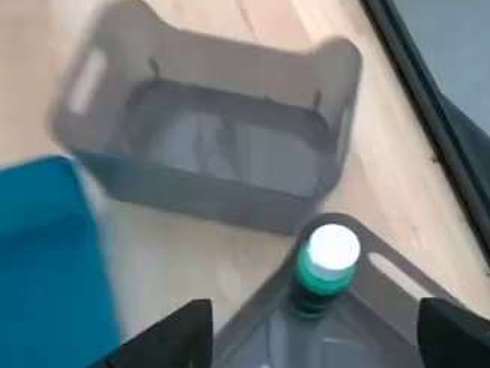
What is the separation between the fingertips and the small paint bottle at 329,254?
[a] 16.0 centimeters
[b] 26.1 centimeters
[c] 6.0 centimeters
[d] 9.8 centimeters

[a]

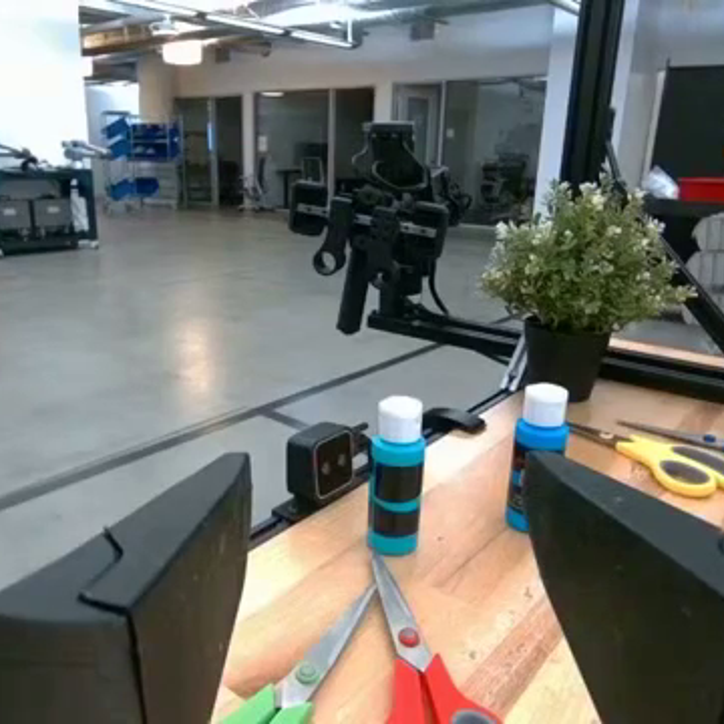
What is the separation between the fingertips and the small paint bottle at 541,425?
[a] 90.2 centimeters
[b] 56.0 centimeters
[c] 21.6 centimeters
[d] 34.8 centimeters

[d]

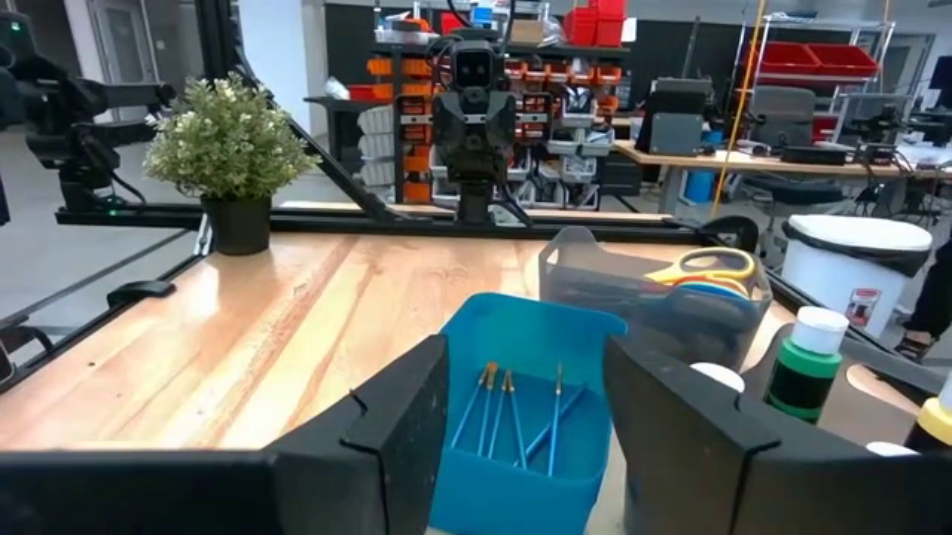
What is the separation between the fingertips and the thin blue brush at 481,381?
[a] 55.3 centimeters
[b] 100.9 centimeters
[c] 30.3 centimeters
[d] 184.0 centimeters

[c]

